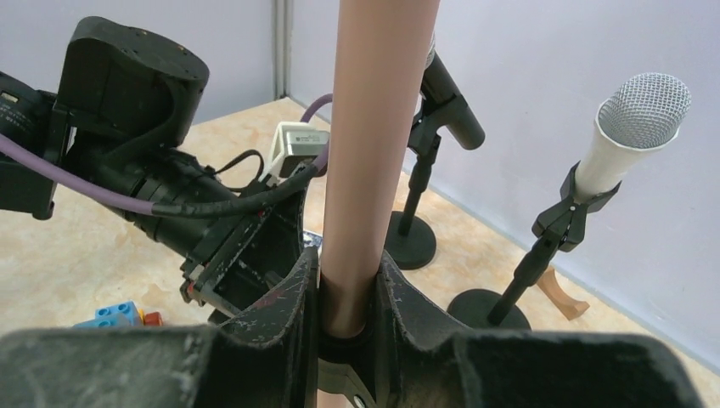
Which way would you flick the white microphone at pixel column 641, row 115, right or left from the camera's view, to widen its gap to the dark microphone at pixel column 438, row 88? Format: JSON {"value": "right"}
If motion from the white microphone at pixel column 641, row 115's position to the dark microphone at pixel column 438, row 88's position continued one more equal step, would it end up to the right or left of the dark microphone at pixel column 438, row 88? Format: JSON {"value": "left"}
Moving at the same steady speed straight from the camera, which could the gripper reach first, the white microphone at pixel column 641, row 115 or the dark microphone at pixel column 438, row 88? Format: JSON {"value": "the white microphone"}
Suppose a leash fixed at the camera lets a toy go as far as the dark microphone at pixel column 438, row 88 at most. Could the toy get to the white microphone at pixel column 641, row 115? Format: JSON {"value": "yes"}
